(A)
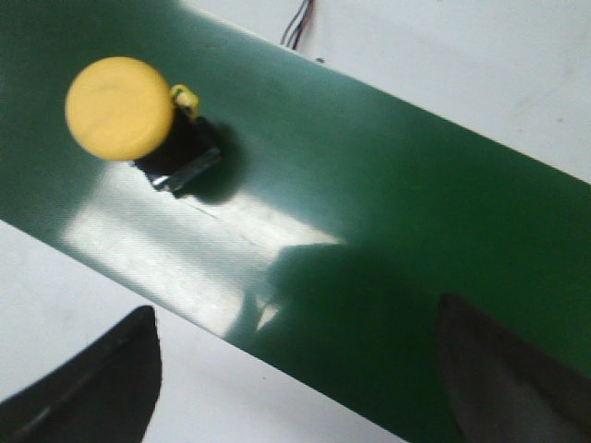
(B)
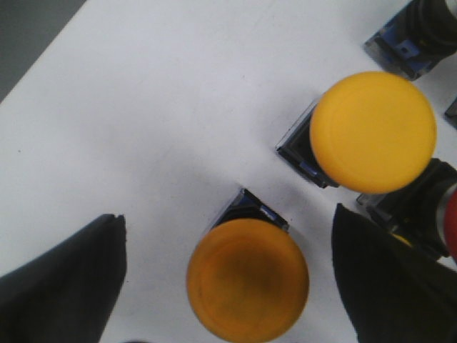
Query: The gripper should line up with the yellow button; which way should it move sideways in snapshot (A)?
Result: left
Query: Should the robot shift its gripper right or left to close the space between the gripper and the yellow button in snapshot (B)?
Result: right
